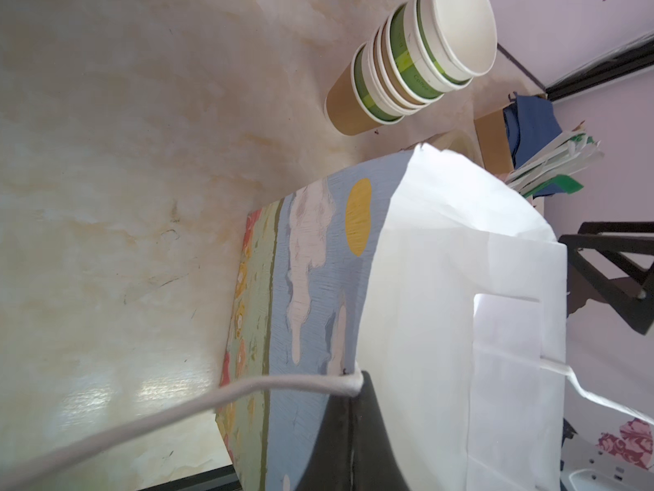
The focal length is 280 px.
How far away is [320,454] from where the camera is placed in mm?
63

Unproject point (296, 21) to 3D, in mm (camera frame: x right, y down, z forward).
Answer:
(-38, -274, 353)

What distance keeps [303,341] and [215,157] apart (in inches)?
9.77

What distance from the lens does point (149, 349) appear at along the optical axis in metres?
0.288

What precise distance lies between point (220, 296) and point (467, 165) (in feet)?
0.909

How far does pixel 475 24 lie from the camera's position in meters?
0.219

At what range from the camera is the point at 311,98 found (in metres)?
0.363

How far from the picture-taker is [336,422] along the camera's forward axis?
0.237ft

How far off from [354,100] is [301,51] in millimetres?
122

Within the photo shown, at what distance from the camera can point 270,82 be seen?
338 millimetres

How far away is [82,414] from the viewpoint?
0.873 ft

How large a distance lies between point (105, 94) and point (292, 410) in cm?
30.8

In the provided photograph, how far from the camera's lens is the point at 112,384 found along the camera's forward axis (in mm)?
275

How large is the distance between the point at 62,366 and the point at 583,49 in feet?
3.523

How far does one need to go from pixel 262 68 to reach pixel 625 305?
1.348ft

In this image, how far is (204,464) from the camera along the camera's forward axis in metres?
0.307

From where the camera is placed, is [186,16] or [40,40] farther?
[186,16]

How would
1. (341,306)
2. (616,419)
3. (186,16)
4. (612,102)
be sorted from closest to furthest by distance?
(341,306) < (186,16) < (616,419) < (612,102)

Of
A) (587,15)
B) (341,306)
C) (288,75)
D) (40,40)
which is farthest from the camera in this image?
(587,15)

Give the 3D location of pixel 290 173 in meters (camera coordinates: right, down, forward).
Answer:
(-0.044, -0.086, 0.351)

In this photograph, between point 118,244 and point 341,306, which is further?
point 118,244

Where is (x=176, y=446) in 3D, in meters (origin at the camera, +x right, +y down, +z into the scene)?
(-0.150, 0.189, 0.299)
